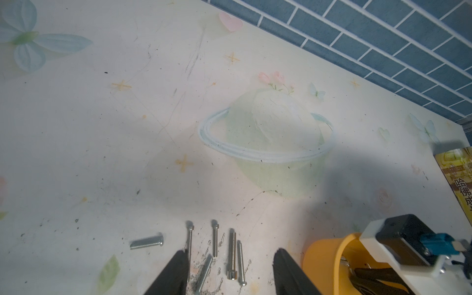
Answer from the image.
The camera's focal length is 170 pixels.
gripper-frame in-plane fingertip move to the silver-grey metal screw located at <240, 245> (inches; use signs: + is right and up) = (0.5, -3.9)
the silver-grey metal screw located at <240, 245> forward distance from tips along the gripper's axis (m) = 0.078
